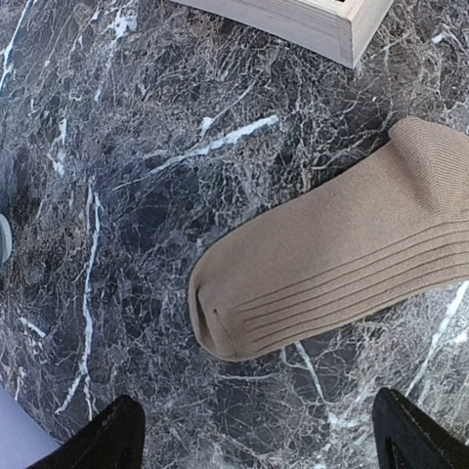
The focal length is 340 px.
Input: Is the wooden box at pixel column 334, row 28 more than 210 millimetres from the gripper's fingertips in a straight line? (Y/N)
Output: N
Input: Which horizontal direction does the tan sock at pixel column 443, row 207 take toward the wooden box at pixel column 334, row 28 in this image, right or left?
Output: left
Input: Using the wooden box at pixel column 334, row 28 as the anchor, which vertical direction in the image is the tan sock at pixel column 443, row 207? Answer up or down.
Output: down
